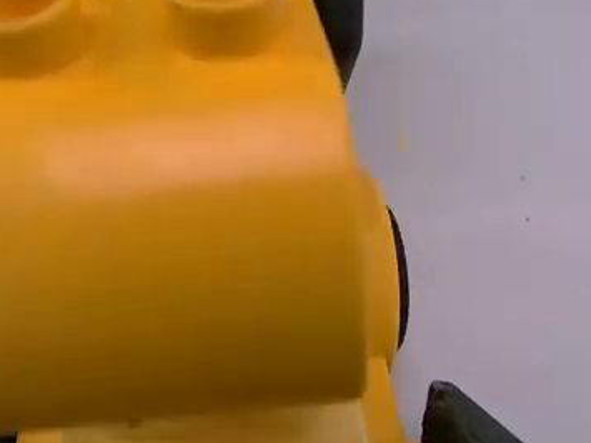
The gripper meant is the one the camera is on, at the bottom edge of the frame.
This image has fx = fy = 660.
1. From where the fingers are now, what move reaches the yellow block @ (x=139, y=212)? Give all three directions.
left: 0.6 centimetres / up: 5.1 centimetres / back: 3.0 centimetres
